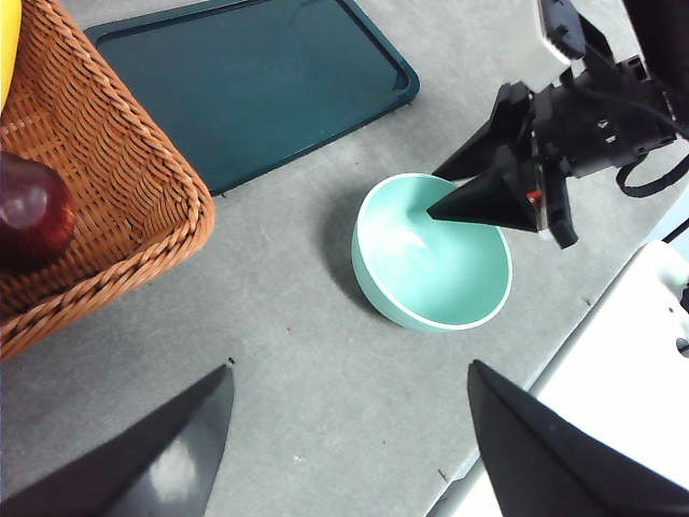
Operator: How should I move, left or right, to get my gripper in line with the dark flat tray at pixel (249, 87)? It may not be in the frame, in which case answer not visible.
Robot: Left.
